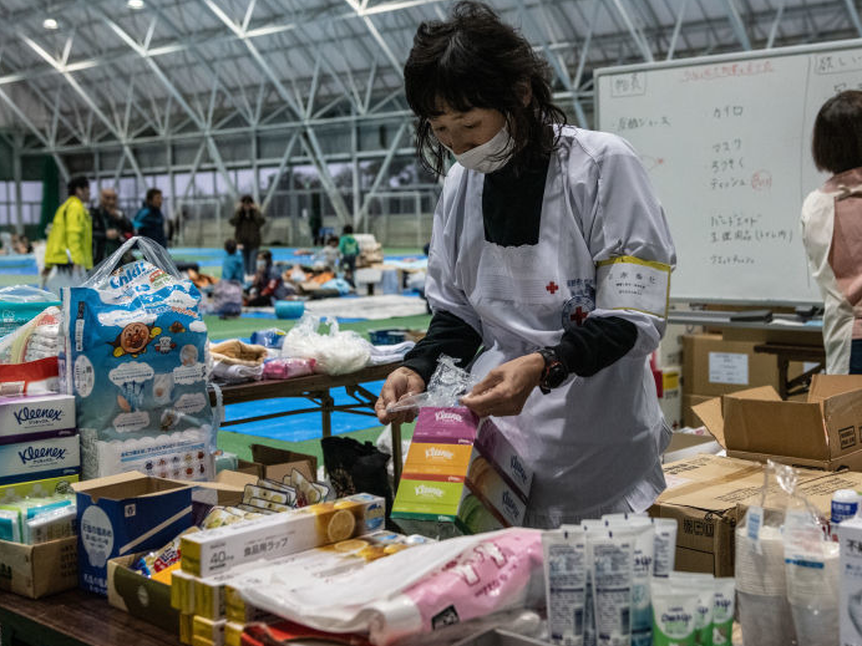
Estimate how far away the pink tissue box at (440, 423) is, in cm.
180.2
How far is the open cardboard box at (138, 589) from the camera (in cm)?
168.2
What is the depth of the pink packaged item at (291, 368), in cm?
391.0
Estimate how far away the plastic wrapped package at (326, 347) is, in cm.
407.4
